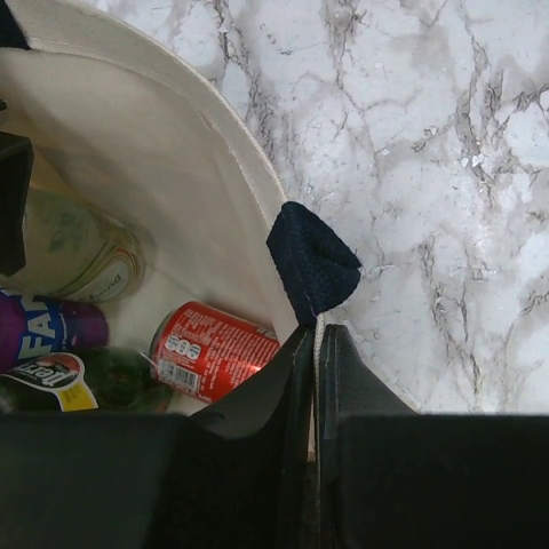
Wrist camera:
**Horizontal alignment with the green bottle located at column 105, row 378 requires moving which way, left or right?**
left

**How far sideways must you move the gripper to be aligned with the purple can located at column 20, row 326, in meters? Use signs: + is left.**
0.190

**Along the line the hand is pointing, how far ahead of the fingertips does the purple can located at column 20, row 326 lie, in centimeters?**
7.3

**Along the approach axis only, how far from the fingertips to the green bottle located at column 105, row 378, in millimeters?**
50

